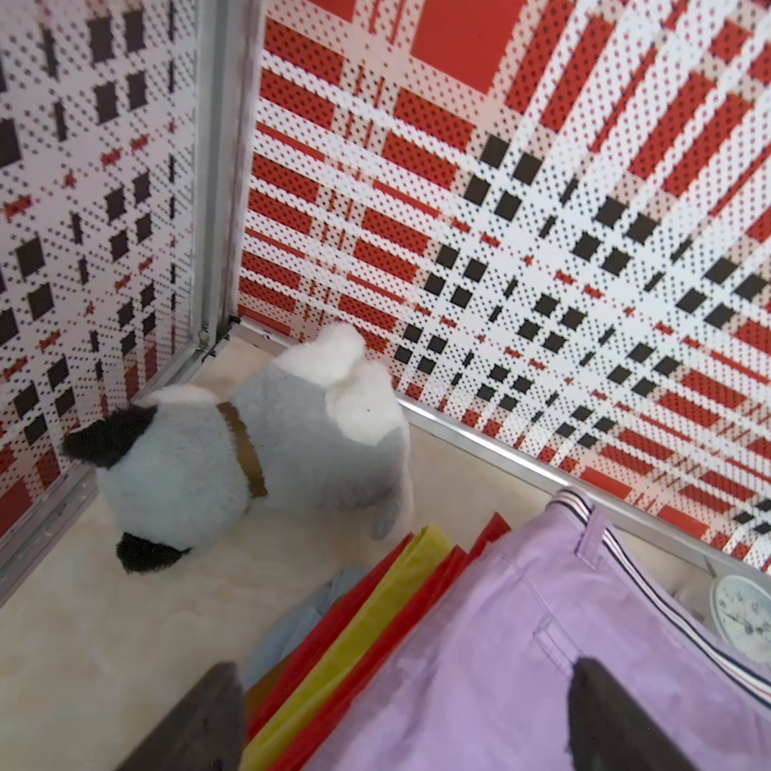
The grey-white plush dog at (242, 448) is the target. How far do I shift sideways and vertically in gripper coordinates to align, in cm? 12.2 cm left, 10.2 cm down
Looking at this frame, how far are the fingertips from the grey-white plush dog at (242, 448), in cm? approx. 30.1 cm
